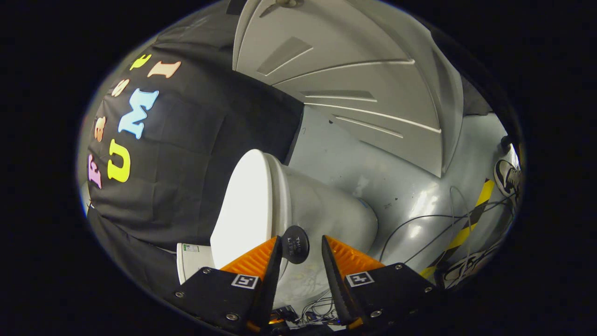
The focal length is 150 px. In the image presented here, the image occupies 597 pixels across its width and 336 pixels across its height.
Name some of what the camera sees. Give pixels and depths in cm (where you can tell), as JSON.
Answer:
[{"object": "toilet", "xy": [298, 205]}, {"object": "floor", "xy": [396, 186], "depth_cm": 42.5}, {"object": "square black-and-white marker", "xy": [245, 281], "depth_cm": 6.3}, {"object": "white door", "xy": [354, 84], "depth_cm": 14.7}]

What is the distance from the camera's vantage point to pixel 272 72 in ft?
0.724

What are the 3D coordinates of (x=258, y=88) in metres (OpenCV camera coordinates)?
(-0.286, -0.633, 0.807)

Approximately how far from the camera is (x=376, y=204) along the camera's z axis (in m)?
0.465

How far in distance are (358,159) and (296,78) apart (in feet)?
1.420

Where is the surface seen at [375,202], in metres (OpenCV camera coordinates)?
(0.245, 0.108, 0.470)

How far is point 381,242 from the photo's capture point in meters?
0.408

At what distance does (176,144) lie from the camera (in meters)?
0.643

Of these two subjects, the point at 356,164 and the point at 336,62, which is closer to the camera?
the point at 336,62

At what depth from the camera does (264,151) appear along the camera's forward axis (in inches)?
38.10

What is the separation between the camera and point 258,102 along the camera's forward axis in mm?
841

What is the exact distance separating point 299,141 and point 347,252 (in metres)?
0.854

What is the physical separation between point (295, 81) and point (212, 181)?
33.41 inches

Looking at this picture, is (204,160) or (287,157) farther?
(287,157)

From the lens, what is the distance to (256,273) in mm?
79

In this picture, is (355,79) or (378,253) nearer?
(355,79)

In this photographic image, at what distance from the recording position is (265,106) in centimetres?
87.7

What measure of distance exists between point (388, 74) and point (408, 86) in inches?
0.85
